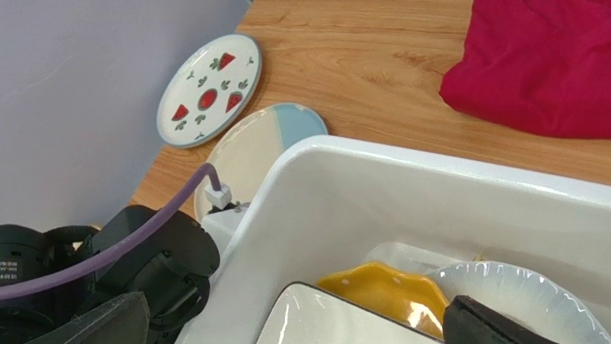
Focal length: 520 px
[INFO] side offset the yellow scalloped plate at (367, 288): 6.0 centimeters right
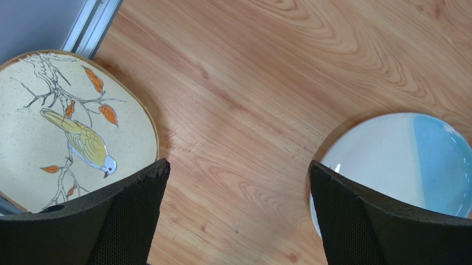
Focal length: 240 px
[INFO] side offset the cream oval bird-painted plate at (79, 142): 18.6 centimeters left
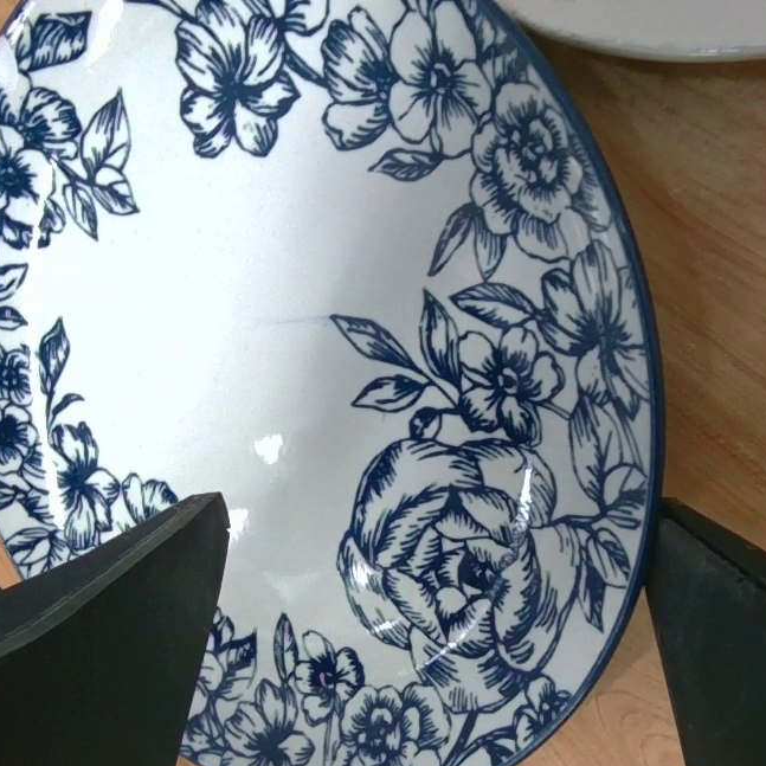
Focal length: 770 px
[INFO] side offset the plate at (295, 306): 3.2 centimeters left
